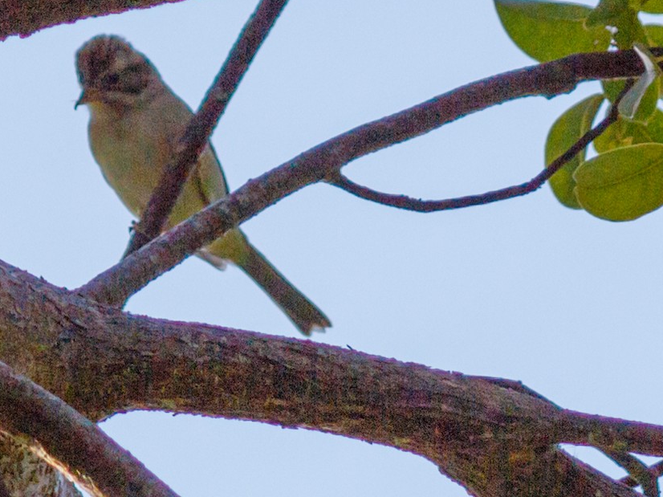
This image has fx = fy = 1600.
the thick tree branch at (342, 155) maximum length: 22cm
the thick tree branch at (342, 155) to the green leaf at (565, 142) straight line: 8cm
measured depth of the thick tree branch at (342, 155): 58cm
